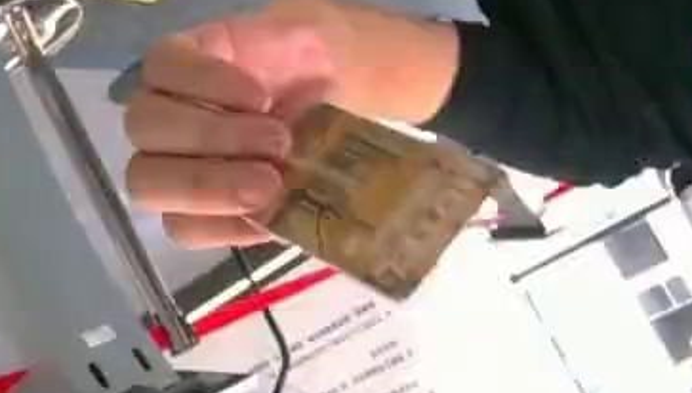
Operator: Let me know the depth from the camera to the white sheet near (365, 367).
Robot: About 6.033 meters.
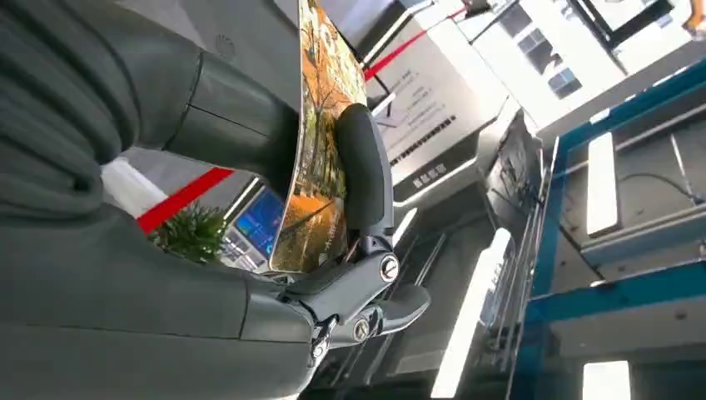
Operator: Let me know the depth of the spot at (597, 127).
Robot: About 3.717 meters.
